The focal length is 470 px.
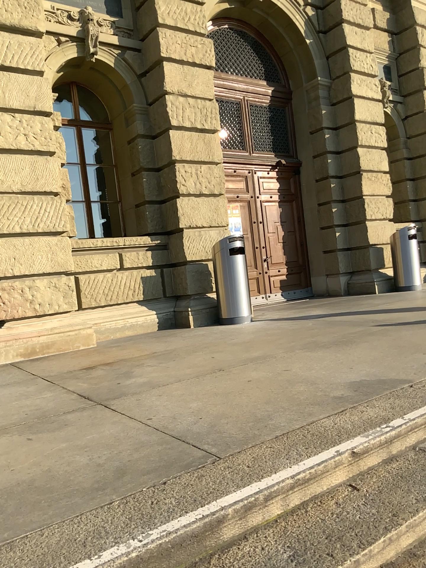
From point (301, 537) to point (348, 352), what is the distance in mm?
2391

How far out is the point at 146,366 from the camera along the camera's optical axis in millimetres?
4055

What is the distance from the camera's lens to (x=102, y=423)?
8.44 feet

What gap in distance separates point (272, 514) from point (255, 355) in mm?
2435

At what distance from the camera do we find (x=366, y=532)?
5.21ft

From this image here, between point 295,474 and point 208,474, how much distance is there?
0.33 m

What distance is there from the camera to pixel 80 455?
2146 millimetres

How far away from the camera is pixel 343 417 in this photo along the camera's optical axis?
89.4 inches

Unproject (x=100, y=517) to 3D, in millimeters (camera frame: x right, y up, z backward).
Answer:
(-374, -797, -1569)

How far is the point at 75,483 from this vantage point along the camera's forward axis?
1.85 meters

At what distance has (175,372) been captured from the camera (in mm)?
3672

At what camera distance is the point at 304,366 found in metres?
3.48

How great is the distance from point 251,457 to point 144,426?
0.75 metres

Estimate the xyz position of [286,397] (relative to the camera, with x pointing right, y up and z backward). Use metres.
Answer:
(0.43, -0.69, -2.72)

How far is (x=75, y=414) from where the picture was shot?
9.11ft

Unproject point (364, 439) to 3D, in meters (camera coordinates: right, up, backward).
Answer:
(0.65, -0.69, -2.02)

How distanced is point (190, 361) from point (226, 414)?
1587mm
